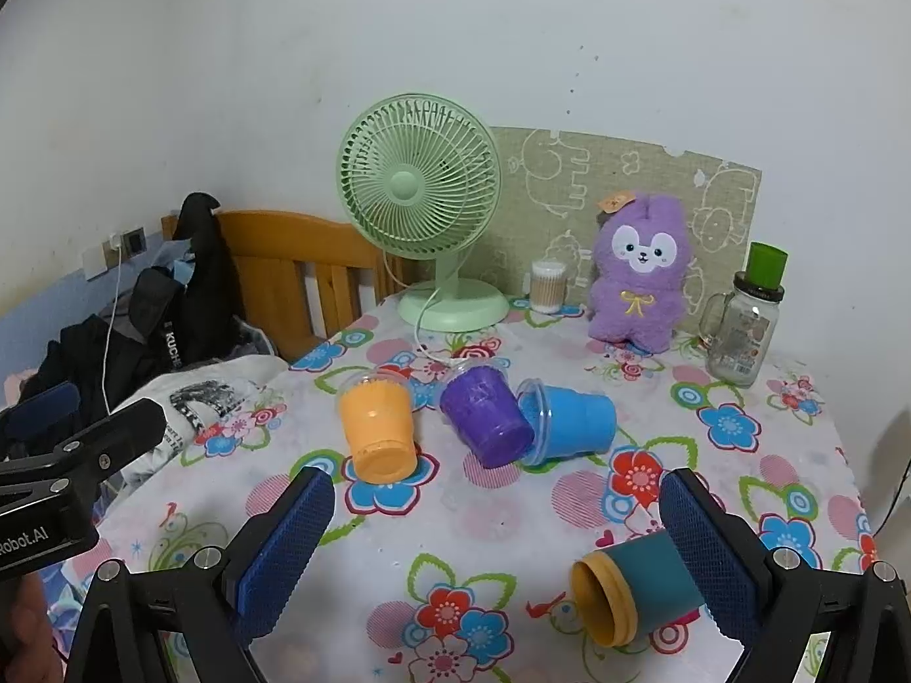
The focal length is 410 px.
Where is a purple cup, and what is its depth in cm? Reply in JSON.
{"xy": [478, 401], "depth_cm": 34.1}
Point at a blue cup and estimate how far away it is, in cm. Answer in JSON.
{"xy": [570, 422], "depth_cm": 33.0}
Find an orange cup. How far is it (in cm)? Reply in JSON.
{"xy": [376, 399], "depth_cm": 33.1}
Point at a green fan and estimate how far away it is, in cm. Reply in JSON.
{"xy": [420, 173], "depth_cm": 42.5}
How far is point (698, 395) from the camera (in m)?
0.457
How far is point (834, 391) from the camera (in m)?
0.541
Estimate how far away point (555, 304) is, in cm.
63.3
